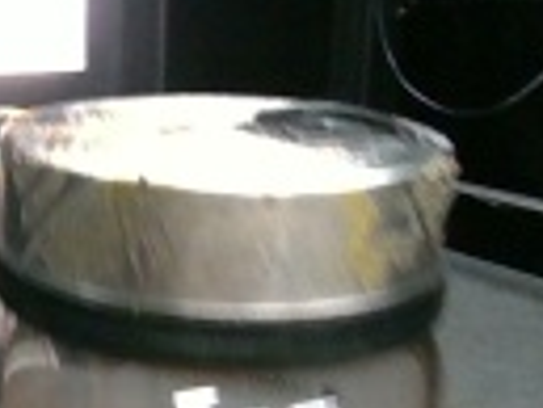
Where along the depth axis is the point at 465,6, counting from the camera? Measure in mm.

About 1381 mm from the camera.

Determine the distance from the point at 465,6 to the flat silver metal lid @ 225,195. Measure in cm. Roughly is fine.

I get 136 cm.

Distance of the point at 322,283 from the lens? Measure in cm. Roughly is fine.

Roughly 8 cm.

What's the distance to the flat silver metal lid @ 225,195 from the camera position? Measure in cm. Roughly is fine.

It's roughly 8 cm from the lens.

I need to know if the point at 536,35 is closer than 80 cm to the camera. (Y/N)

N.

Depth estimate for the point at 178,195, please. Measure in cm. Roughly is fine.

8 cm.

